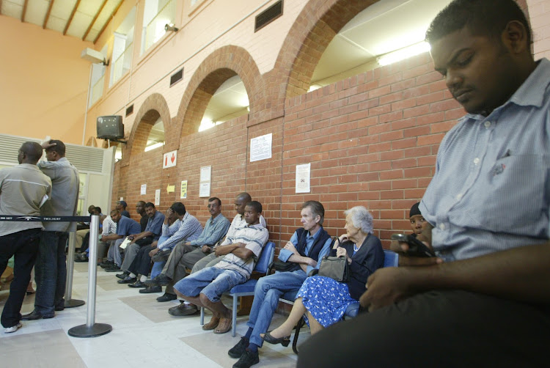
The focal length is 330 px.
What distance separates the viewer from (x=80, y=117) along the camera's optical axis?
1322 centimetres

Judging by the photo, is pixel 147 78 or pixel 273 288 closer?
pixel 273 288

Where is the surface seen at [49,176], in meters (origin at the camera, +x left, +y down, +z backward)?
(2.44, -0.08, -3.57)

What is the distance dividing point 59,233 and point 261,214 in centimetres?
229

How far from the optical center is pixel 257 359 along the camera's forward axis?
8.25 feet

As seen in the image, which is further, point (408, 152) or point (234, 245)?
point (234, 245)

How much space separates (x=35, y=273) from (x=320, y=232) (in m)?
2.95

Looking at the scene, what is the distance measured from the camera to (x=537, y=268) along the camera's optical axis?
603 millimetres

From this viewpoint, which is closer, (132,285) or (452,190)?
(452,190)

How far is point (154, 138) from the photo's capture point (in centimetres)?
1133

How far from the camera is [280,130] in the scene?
4324mm

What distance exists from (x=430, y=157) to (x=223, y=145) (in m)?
3.42

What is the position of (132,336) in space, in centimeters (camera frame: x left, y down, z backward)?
(131, 140, -303)

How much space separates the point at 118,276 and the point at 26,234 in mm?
2944

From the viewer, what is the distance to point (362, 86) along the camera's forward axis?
339cm

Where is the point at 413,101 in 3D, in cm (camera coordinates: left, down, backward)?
(-125, -74, -296)

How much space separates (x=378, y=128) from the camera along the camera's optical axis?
3.21 m

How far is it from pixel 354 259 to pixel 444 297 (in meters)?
2.02

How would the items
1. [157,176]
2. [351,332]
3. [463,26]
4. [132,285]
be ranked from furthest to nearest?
[157,176] → [132,285] → [463,26] → [351,332]

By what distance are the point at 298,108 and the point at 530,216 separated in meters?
3.56

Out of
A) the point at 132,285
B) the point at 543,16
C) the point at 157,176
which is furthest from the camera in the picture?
the point at 157,176

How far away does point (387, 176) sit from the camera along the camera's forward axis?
3.08 metres

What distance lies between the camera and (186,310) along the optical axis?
12.3ft
